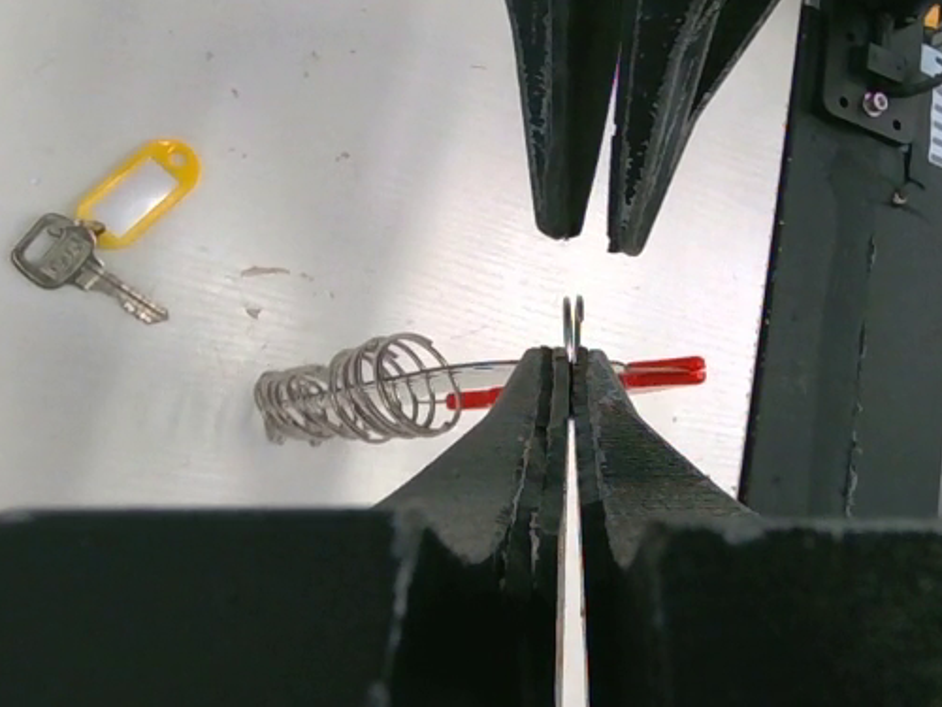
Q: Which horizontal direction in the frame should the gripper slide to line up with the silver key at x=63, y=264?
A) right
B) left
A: B) left
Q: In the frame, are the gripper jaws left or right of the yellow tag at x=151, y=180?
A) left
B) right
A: B) right
